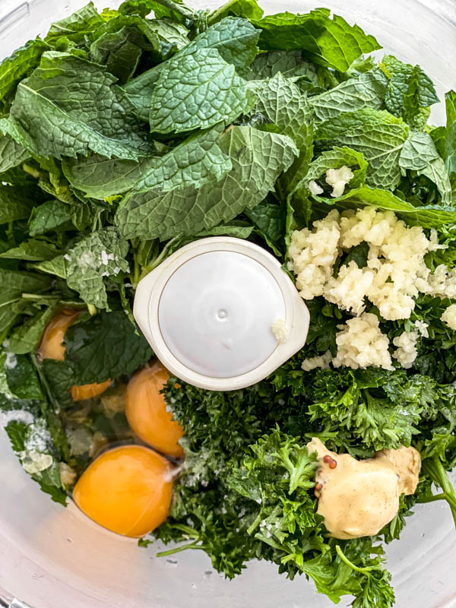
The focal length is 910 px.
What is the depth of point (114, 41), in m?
0.30
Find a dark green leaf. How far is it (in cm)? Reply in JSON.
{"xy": [75, 112], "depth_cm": 30.6}
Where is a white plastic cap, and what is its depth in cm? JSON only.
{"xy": [220, 314], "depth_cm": 30.3}
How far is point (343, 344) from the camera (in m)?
0.31
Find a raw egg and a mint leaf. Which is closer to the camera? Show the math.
Raw egg: pixel (126, 490), depth ≈ 36.2 cm
Mint leaf: pixel (211, 197), depth ≈ 30.4 cm
Comparison: 30.4 < 36.2
Answer: mint leaf
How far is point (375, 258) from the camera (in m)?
0.31
